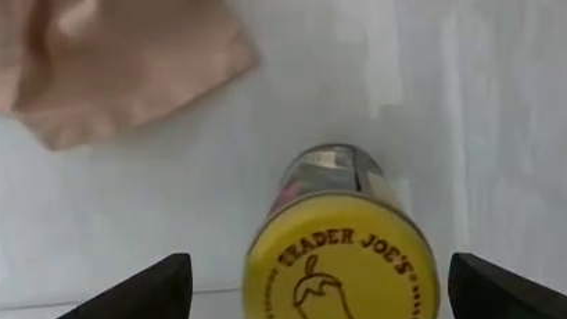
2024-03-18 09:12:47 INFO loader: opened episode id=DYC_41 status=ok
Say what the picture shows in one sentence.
The picture shows a Trader Joe's jar standing on a light surface near a piece of cloth, with two gripper fingers at the bottom.

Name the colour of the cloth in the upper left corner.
The cloth is a pinkish beige.

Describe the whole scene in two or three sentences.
A jar with a printed round lid sits on a pale, smooth surface, between two dark gripper fingers at the bottom of the view. A piece of fabric lies crumpled in the upper left corner. The rest of the surface looks mostly empty, with some soft reflections.

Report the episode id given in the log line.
The episode id is DYC_41.

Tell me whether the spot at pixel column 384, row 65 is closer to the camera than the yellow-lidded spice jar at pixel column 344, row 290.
no

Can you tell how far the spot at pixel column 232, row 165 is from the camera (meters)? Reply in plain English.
The spot at pixel column 232, row 165 sits 0.219 metres from the camera.

